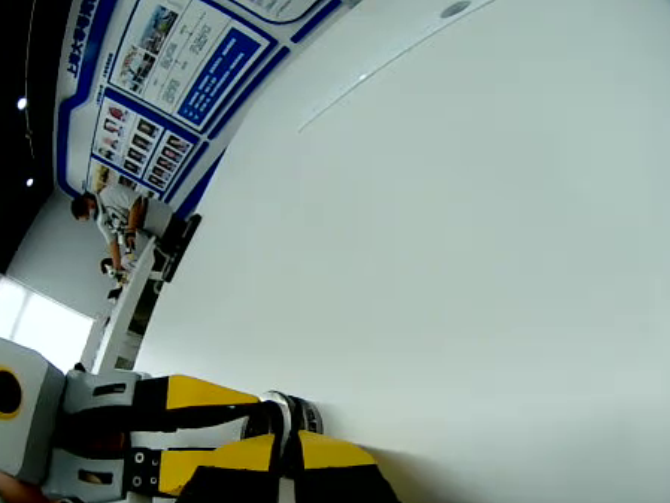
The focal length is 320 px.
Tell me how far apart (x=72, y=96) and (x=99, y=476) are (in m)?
3.505

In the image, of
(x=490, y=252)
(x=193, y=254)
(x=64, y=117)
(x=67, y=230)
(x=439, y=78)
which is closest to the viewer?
(x=490, y=252)

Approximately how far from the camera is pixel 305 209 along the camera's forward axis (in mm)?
253

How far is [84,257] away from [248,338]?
4.751 meters

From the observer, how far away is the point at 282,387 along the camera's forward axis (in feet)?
0.529

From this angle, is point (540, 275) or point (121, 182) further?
point (121, 182)

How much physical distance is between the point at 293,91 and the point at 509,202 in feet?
1.842

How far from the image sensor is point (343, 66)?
40.2cm

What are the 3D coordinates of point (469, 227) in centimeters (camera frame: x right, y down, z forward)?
(5.8, -1.1, 12.8)

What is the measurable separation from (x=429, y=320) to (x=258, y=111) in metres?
0.821

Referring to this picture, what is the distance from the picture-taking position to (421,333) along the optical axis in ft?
0.393

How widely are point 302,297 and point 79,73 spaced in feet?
10.558

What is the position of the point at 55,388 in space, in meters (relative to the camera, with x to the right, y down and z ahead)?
(-0.153, 0.073, 0.111)

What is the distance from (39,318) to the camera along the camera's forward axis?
2799 millimetres

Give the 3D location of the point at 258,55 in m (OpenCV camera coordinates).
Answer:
(-0.476, -1.410, 1.892)

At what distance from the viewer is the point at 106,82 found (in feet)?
6.421

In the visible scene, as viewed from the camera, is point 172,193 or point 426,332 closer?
point 426,332

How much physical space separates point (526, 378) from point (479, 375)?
0.017 meters

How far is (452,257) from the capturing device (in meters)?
0.127

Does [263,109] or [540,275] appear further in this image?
[263,109]

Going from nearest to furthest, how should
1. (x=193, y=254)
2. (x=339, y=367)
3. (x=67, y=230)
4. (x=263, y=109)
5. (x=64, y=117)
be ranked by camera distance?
1. (x=339, y=367)
2. (x=193, y=254)
3. (x=263, y=109)
4. (x=64, y=117)
5. (x=67, y=230)

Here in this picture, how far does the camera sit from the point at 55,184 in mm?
3235

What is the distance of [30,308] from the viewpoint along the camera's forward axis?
8.993ft
